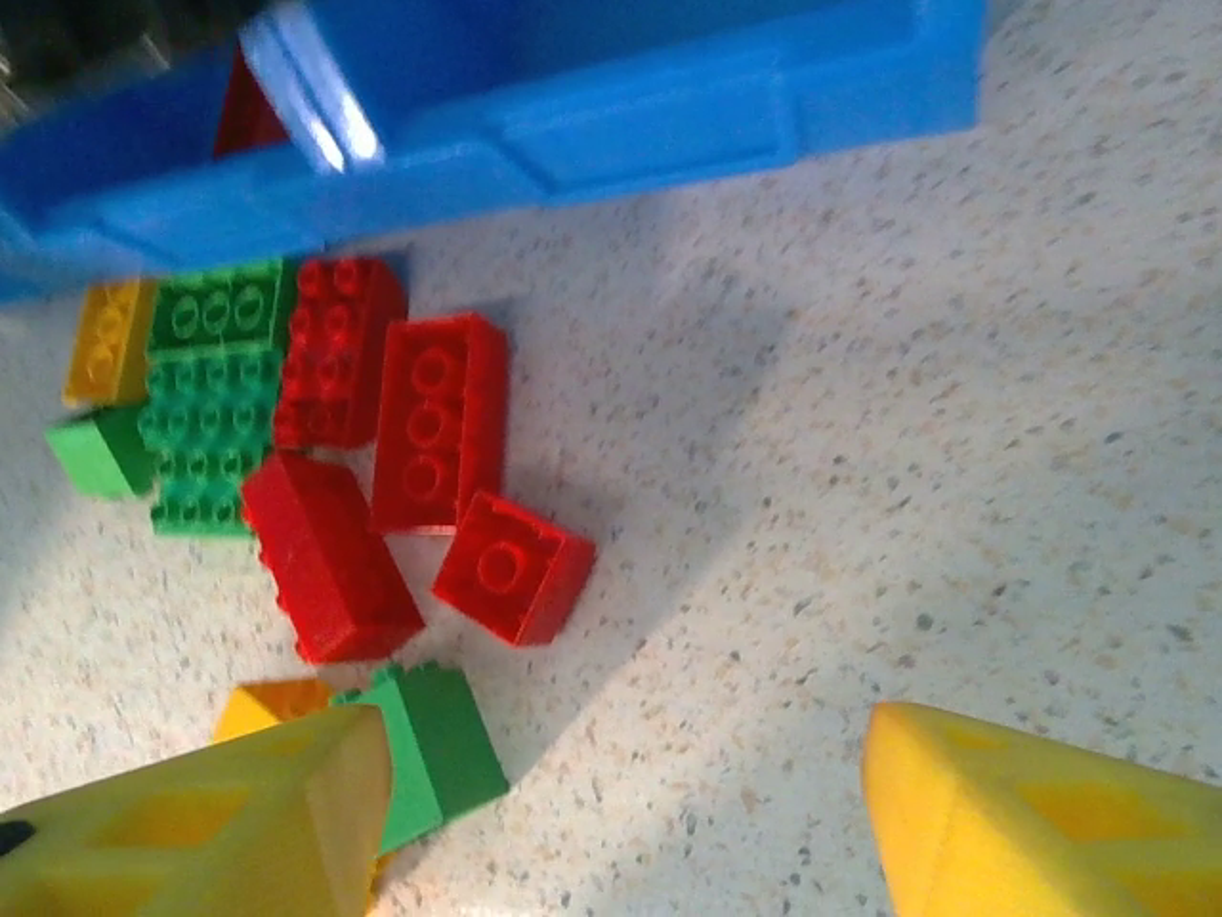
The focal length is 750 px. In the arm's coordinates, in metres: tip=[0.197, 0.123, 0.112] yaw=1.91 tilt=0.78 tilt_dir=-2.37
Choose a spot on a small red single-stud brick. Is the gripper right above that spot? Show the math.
Small red single-stud brick: at (516, 572)
Where the gripper would land: (785, 693)
Error right in the picture ≈ -0.064 m
Error up in the picture ≈ 0.030 m
Picture right, in the arm's axes = (cos(yaw), sin(yaw)) = (cos(1.91), sin(1.91)) = (-0.333, 0.943)
Picture up, in the arm's axes = (-sin(yaw), cos(yaw)) = (-0.943, -0.333)
Move = error right × picture right + error up × picture up = -0.064 × (-0.333, 0.943) + 0.030 × (-0.943, -0.333) = (-0.007, -0.070) m
Target = tip + move = (0.197, 0.123) + (-0.007, -0.070) = (0.190, 0.053) m
Length of the move = √((-0.007)² + (-0.070)²) = 0.070 m
Lined up (within 0.02 m)? 0.070 ≥ 0.02, so no
